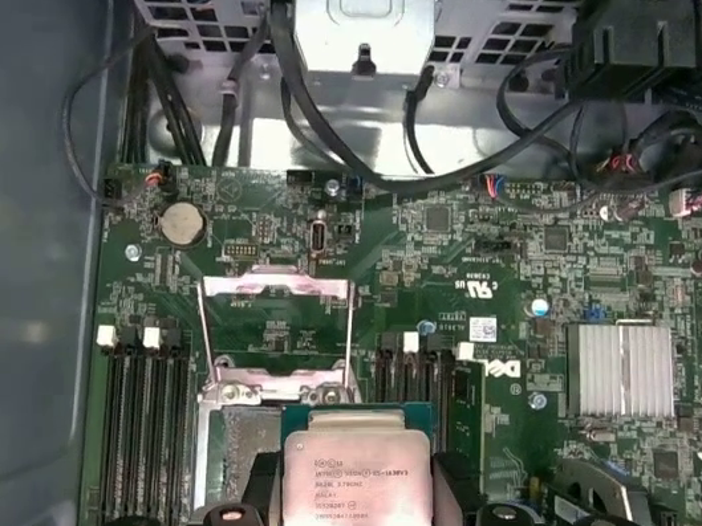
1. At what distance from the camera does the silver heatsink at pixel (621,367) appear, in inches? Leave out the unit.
9.7
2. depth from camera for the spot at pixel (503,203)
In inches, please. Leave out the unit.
10.4
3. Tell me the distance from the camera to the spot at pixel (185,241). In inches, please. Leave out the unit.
9.6
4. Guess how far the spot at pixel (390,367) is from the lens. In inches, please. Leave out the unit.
9.6
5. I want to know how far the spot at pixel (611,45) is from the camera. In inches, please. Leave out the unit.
7.7
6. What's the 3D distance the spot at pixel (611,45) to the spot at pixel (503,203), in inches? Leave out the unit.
3.4
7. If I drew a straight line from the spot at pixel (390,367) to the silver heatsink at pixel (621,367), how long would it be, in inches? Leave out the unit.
4.2
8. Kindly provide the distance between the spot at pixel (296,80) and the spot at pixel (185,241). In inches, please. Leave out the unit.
3.8
